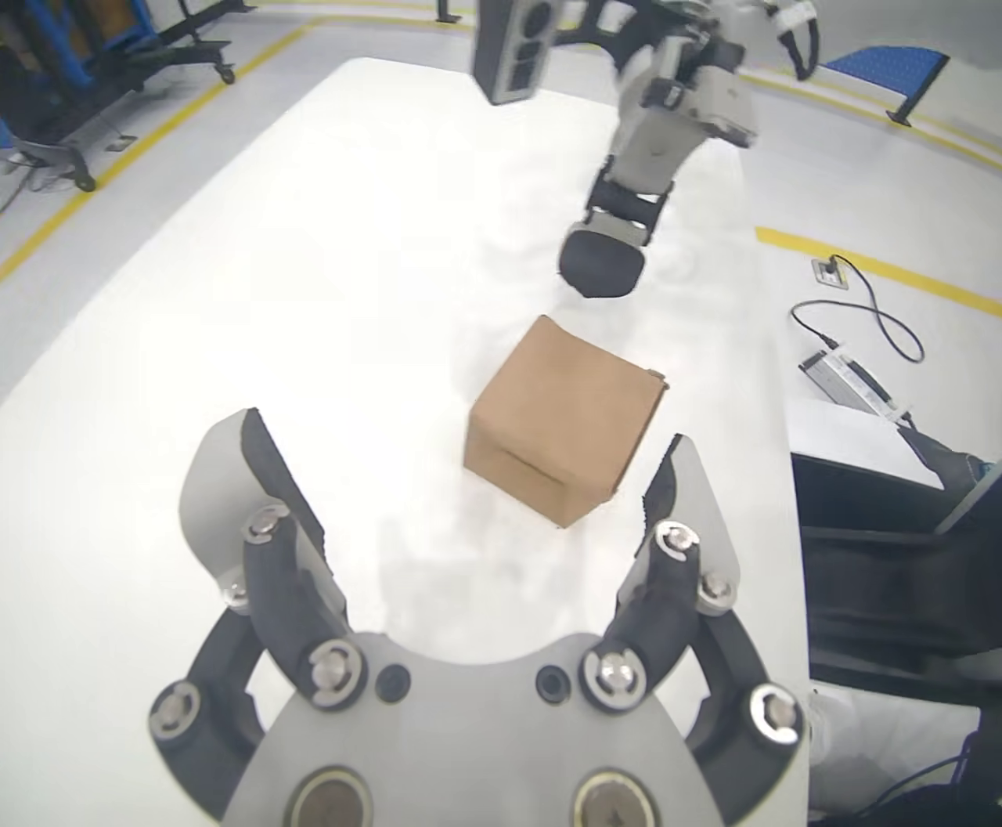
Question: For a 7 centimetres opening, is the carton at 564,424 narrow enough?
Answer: No.

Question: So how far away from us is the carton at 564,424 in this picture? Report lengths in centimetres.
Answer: Approximately 19.5 centimetres.

